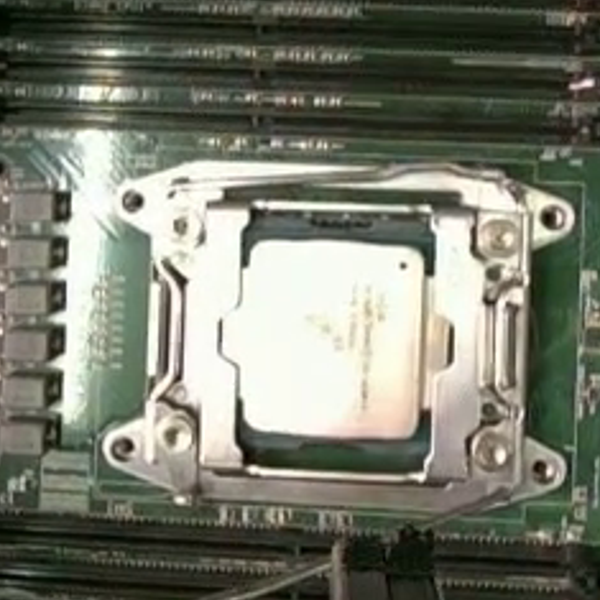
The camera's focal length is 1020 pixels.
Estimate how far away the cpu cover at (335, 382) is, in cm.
22.7
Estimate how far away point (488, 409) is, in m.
0.219
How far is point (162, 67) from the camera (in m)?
0.229
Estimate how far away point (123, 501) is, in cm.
22.9
